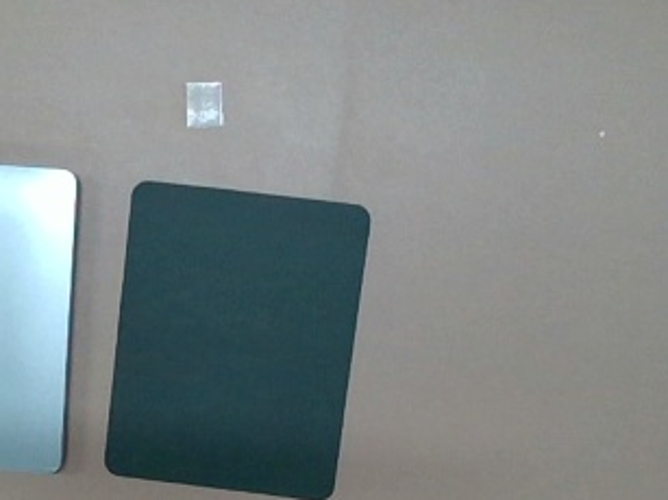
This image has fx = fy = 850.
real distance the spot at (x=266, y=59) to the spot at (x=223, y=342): 192 mm.
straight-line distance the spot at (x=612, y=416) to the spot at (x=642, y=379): 32 mm.
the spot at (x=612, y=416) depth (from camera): 605 mm.
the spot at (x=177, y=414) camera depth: 572 mm.
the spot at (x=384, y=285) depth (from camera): 589 mm.
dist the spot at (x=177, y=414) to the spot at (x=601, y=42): 376 mm.
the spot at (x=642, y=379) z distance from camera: 607 mm.
